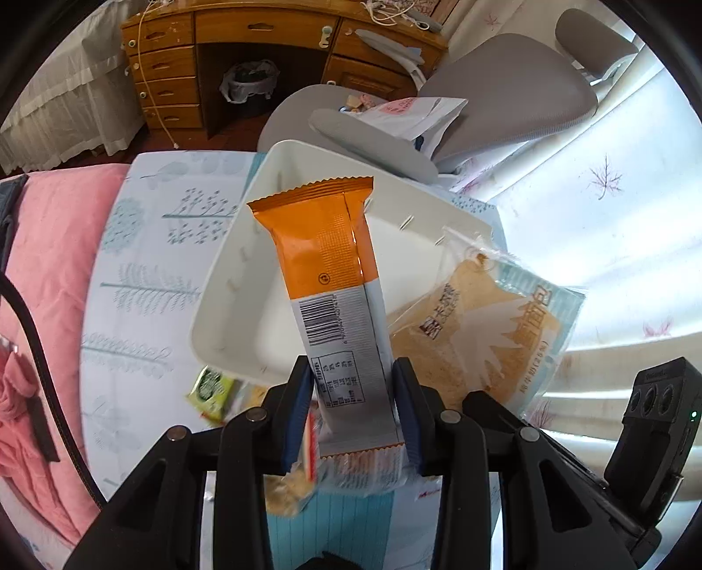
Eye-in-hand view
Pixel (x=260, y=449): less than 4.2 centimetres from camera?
No
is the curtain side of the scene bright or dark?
bright
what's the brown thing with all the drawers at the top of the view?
a wooden desk
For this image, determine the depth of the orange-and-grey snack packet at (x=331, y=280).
Depth: 10.3 centimetres.
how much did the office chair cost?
the photo doesn't show a price, so i can't tell.
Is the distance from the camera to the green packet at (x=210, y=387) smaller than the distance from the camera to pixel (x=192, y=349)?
No
